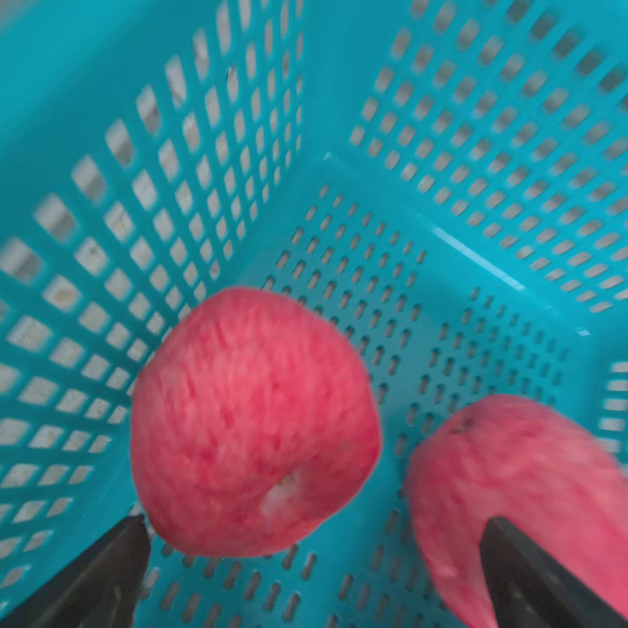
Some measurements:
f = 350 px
Tell me the gap between the fingertips and the teal basket at pixel (535, 163). Answer: around 16.1 centimetres
